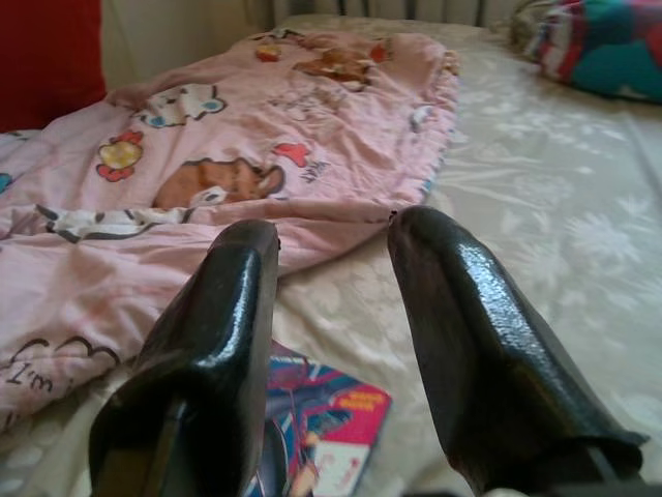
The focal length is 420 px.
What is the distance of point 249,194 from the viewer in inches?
22.11

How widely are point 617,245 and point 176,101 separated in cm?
76.0

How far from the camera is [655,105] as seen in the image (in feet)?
2.62

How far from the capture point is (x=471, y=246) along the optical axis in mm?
72

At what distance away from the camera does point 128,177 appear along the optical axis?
0.61 metres

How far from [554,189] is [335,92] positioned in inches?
17.34

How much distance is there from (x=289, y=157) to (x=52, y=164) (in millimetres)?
343

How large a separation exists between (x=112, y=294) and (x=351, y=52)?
2.572 ft

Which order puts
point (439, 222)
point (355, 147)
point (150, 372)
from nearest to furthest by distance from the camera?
point (150, 372)
point (439, 222)
point (355, 147)

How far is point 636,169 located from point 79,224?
79.2 cm

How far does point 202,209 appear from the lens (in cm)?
52.0

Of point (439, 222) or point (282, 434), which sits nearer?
point (439, 222)

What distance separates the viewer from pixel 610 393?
0.37 metres

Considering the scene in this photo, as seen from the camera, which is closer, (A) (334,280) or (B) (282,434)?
(B) (282,434)

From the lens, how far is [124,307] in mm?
385

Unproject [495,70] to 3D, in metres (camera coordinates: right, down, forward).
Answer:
(0.377, -0.395, 0.933)

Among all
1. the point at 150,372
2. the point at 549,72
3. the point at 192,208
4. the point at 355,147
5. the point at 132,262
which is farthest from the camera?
the point at 549,72

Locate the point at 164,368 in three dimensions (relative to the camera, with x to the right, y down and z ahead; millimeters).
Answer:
(-24, 18, 61)

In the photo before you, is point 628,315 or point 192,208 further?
point 192,208

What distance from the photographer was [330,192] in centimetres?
57.0

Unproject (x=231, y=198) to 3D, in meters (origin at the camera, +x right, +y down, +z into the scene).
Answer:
(-0.132, -0.063, 0.559)

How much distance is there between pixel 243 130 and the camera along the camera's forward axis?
2.329 ft

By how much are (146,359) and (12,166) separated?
25.92 inches
